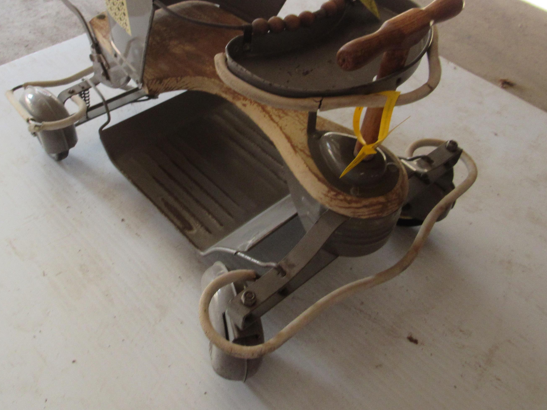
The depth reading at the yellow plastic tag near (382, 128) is 65.7 centimetres.
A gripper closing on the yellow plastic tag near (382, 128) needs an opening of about 3.9 centimetres.
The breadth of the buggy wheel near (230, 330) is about 6.4 centimetres.
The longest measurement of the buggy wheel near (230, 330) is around 13.8 centimetres.
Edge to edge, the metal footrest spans 18.9 centimetres.
